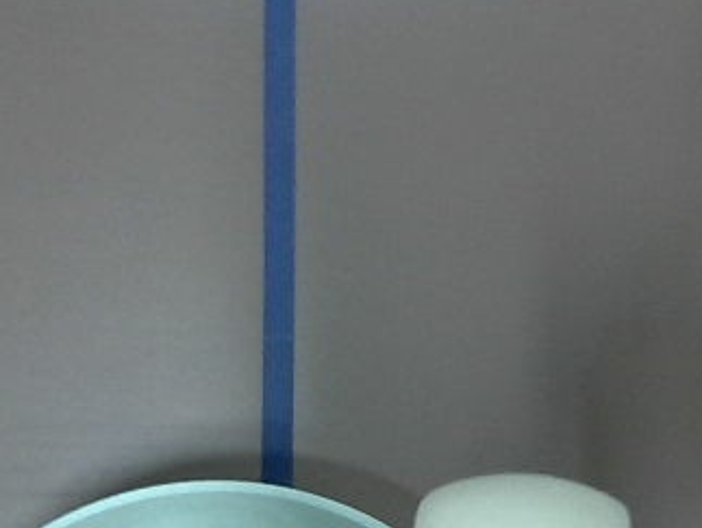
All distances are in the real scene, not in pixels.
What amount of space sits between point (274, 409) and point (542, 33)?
145 mm

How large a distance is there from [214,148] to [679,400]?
16.6cm

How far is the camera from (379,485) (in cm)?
31.4

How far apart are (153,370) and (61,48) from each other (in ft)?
0.346

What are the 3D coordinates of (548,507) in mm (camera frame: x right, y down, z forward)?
(30, 37, 149)

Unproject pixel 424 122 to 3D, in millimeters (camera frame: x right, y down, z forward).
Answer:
(23, -44, 318)

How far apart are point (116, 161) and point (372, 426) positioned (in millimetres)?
116

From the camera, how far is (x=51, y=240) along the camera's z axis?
328mm

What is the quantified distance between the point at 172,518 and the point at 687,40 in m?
0.217

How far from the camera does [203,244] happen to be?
323 mm

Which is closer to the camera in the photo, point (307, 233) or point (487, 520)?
point (487, 520)

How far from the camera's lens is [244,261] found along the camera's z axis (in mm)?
321

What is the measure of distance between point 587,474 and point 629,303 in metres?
0.056

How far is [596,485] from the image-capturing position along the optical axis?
0.307m

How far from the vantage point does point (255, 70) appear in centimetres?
32.4

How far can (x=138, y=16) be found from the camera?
329 mm

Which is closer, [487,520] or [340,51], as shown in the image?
[487,520]

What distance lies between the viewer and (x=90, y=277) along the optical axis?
0.326 metres

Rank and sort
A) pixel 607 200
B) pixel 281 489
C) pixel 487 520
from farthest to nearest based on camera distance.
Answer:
pixel 607 200
pixel 281 489
pixel 487 520

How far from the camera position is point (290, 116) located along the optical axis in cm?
32.2

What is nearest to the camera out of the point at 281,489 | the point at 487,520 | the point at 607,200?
the point at 487,520

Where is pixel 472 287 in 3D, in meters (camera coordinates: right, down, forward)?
(0.038, 0.008, 0.314)
